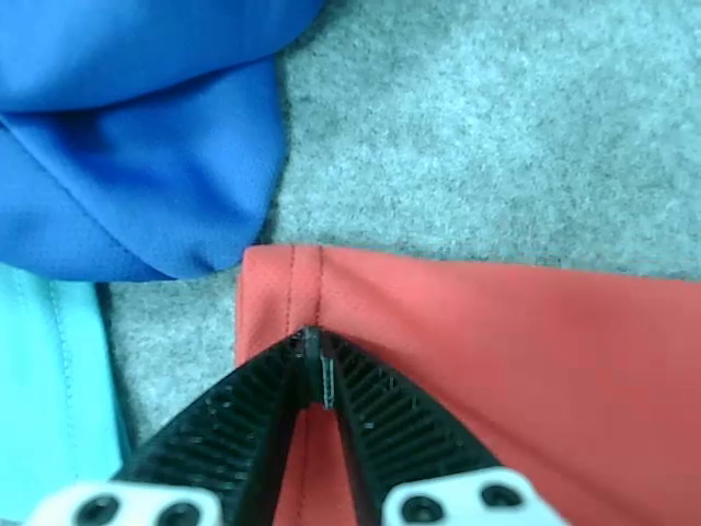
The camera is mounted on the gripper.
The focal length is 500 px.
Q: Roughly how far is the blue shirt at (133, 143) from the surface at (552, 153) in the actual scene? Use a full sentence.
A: The distance from the blue shirt at (133, 143) to the surface at (552, 153) is 4.4 in.
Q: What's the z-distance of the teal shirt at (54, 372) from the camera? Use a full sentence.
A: The camera sees the teal shirt at (54, 372) at a depth of 4.9 in.
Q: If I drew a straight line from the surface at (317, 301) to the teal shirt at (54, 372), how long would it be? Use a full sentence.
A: The straight-line distance between the surface at (317, 301) and the teal shirt at (54, 372) is 2.6 in.
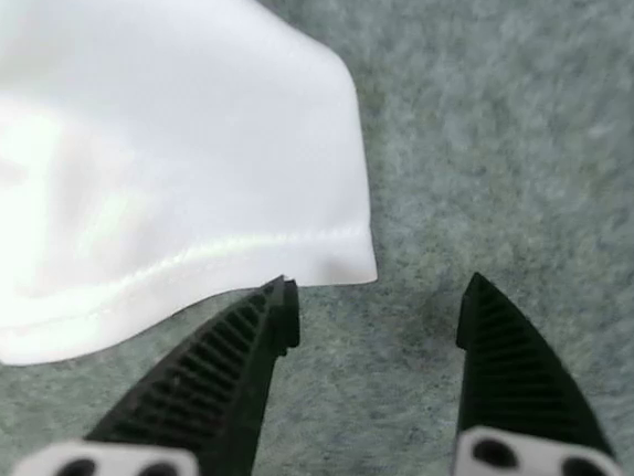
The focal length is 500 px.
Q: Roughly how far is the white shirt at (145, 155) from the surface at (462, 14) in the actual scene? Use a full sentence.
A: The distance from the white shirt at (145, 155) to the surface at (462, 14) is 3.2 in.
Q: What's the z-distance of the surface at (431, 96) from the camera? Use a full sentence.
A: The camera sees the surface at (431, 96) at a depth of 4.6 in.
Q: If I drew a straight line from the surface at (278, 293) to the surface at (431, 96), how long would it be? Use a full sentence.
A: The straight-line distance between the surface at (278, 293) and the surface at (431, 96) is 2.3 in.
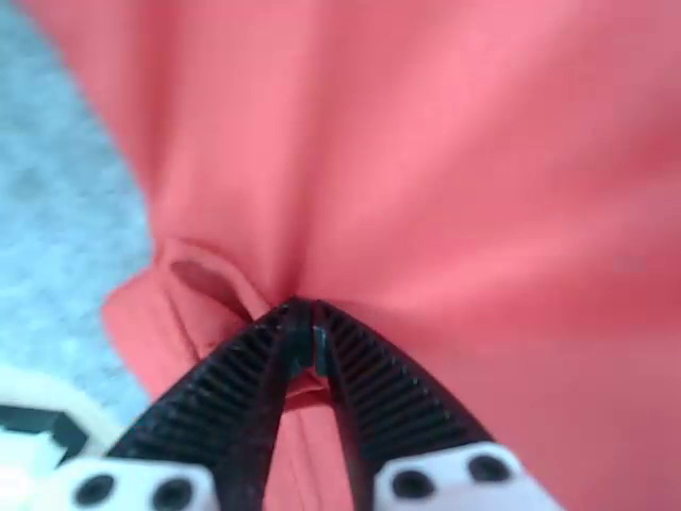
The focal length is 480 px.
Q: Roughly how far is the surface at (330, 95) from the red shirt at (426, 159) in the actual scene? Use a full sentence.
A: The distance from the surface at (330, 95) to the red shirt at (426, 159) is 1.0 in.
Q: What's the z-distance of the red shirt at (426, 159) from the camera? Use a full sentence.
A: The camera sees the red shirt at (426, 159) at a depth of 4.3 in.
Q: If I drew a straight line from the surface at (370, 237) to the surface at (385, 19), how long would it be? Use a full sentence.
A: The straight-line distance between the surface at (370, 237) and the surface at (385, 19) is 1.9 in.
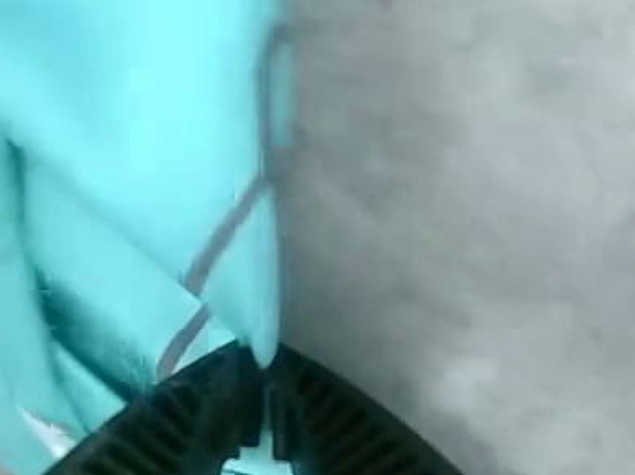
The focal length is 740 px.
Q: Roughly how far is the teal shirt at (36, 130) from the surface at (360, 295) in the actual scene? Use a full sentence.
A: The distance from the teal shirt at (36, 130) to the surface at (360, 295) is 3.2 in.
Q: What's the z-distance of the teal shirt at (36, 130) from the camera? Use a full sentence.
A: The camera sees the teal shirt at (36, 130) at a depth of 6.3 in.
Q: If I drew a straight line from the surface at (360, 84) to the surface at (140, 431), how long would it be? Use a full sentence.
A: The straight-line distance between the surface at (360, 84) and the surface at (140, 431) is 3.4 in.
